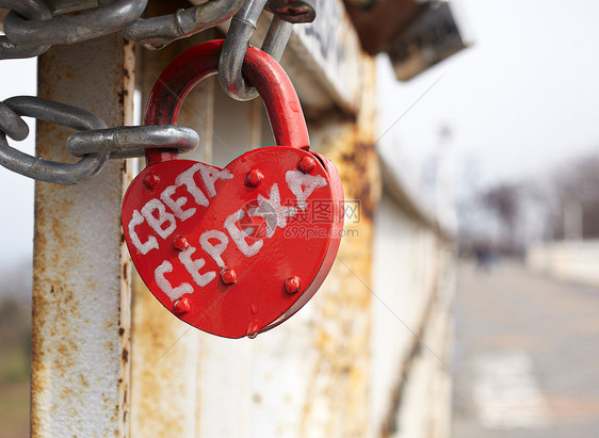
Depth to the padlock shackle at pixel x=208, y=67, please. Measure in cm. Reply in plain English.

It's about 27.2 centimetres away.

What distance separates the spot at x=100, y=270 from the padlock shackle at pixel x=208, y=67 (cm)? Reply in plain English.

About 8.4 centimetres.

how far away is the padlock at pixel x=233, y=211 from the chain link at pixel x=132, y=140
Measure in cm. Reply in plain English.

Best guess: 3.9 centimetres.

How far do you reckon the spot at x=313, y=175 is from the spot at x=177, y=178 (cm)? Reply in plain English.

About 4.6 centimetres.

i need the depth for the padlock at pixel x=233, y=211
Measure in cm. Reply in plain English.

26.9 centimetres, roughly.

